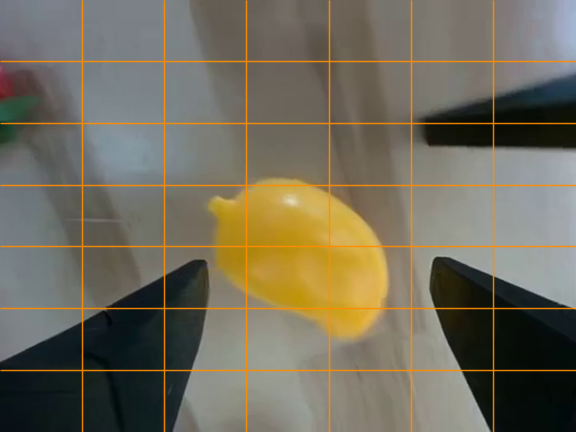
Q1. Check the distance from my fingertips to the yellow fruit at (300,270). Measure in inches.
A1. Approximately 0.5 in

